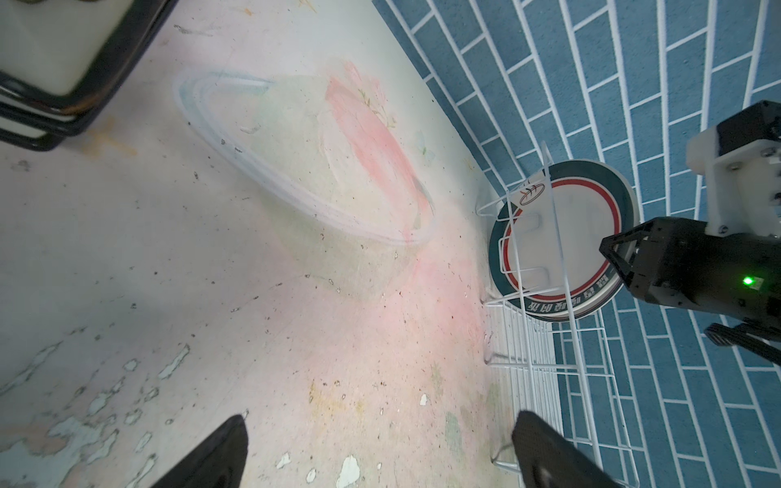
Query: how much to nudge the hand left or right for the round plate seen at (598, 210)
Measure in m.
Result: 0.256 m to the right.
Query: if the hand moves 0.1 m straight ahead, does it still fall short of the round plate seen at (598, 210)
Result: Yes.
